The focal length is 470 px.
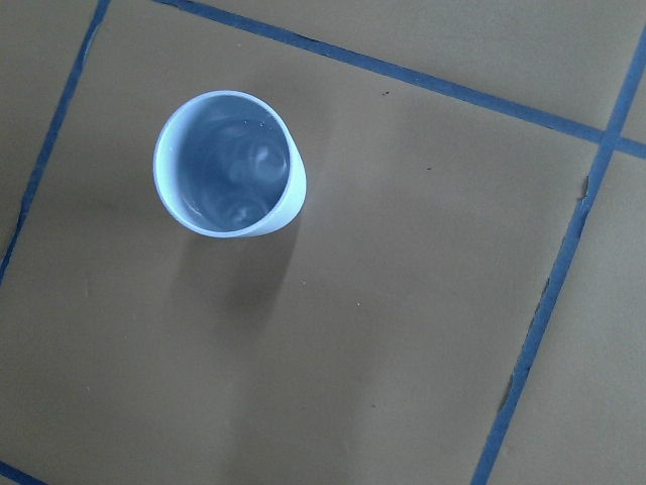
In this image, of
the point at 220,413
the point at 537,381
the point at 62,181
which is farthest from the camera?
the point at 62,181

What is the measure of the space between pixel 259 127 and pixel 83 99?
0.17 meters

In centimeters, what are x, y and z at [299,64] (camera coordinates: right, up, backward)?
(-1.9, 13.4, -35.3)

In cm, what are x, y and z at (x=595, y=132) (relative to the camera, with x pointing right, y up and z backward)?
(18.9, 7.5, -32.5)

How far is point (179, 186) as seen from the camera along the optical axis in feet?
0.90

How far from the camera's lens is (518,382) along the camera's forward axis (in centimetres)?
32.4

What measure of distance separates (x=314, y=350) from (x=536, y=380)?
156mm

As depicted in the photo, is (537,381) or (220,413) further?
(220,413)

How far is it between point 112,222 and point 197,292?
8.8cm

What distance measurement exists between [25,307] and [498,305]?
1.190 feet

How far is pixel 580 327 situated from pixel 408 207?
0.472ft

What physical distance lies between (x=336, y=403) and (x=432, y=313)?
95 millimetres

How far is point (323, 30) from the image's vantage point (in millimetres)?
352

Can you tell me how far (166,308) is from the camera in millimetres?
357

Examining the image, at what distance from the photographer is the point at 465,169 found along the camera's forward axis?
335 millimetres

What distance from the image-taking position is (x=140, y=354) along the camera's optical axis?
358mm

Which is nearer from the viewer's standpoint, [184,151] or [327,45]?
[184,151]

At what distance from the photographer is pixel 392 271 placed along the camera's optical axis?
33.8 cm

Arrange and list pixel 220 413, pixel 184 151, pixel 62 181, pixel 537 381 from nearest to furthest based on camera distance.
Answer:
1. pixel 184 151
2. pixel 537 381
3. pixel 220 413
4. pixel 62 181

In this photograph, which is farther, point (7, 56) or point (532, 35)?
point (7, 56)

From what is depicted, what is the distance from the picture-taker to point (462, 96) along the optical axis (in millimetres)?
337

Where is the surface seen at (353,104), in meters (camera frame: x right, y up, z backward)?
(0.022, 0.101, -0.347)

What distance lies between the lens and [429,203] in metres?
0.34
